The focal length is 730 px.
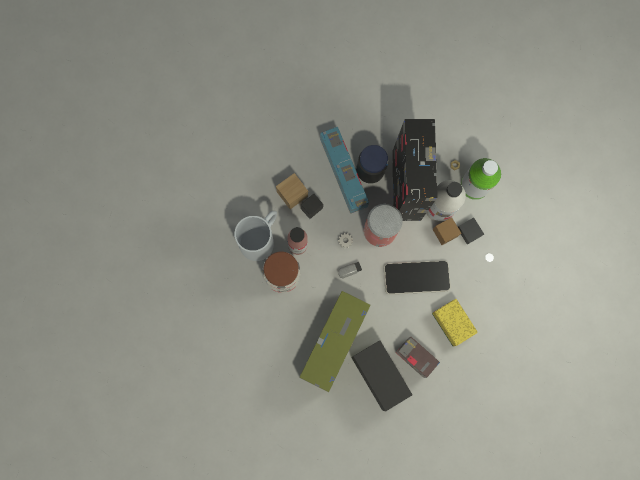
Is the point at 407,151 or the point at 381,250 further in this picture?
the point at 381,250

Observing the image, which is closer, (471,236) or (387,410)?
(387,410)

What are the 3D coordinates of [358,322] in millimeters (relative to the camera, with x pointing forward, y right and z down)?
(1529, 80, 172)

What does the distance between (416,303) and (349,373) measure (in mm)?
213

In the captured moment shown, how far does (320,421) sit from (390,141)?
646 mm

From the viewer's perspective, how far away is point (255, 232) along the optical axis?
5.356 ft

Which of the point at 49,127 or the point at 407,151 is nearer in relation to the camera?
the point at 407,151

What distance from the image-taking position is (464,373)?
1586 mm

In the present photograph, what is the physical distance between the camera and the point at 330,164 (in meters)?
1.666

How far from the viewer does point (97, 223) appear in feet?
5.359

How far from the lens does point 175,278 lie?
5.293 feet

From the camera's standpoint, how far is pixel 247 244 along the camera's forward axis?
1.627 meters

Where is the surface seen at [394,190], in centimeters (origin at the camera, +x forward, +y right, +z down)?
(163.3, 16.6, -11.0)

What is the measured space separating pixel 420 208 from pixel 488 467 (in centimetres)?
56.7

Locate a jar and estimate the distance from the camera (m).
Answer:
(372, 164), 1.573 m

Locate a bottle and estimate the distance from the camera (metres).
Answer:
(447, 201), 1.515 metres

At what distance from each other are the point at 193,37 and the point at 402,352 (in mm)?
874

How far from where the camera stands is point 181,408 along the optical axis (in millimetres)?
1560

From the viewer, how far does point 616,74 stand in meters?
1.727
